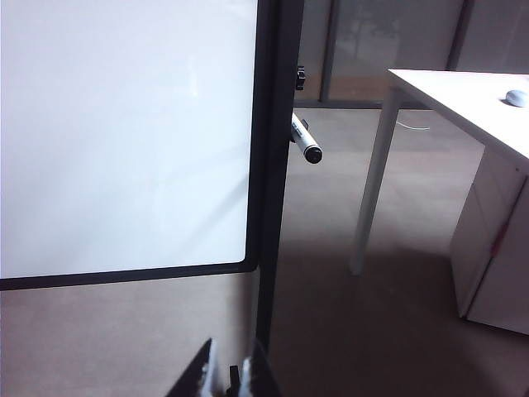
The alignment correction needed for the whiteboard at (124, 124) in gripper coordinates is 13.1 centimeters left and 4.3 centimeters down.
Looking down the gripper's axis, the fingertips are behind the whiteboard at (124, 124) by 26.8 centimeters.
